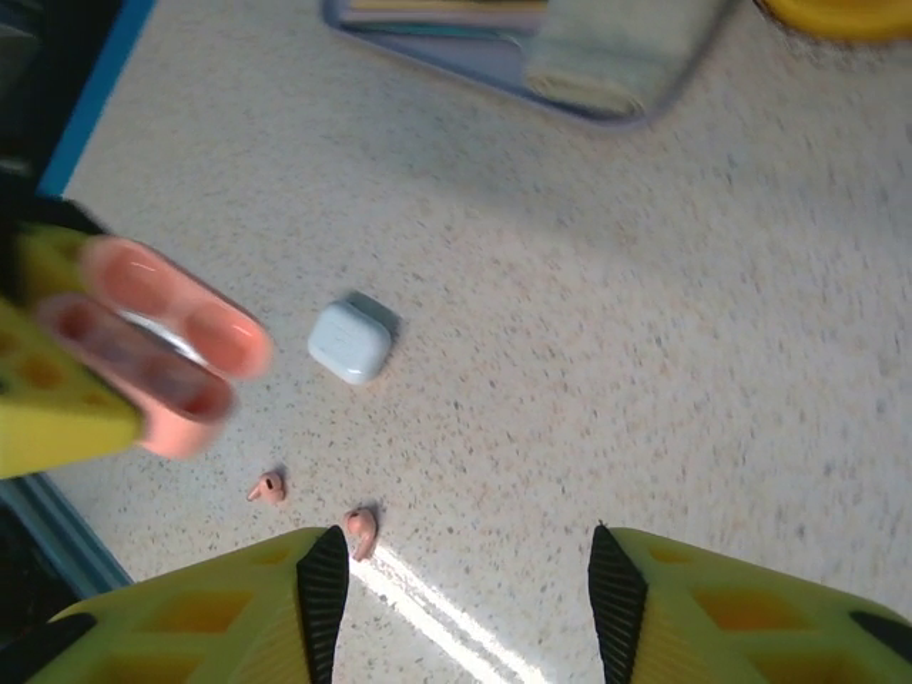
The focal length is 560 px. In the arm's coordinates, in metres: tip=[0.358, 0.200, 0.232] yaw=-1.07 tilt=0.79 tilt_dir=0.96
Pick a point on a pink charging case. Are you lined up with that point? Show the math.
Pink charging case: at (185, 398)
Spot straight below the gripper: (640, 501)
Offset right in the picture ≈ -0.105 m
Offset up in the picture ≈ 0.037 m
Picture right, in the arm's axes = (cos(yaw), sin(yaw)) = (cos(-1.07), sin(-1.07)) = (0.480, -0.877)
Picture up, in the arm's axes = (-sin(yaw), cos(yaw)) = (0.877, 0.480)
Move = offset right * picture right + offset up * picture up = -0.105 * (0.480, -0.877) + 0.037 * (0.877, 0.480) = (-0.018, 0.110) m
New position = tip + move = (0.358, 0.200) + (-0.018, 0.110) = (0.340, 0.310) m
Distance to move = sqrt((-0.018)^2 + 0.110^2) = 0.111 m
Lined up (within 0.02 m)? 0.111 >= 0.02, so no
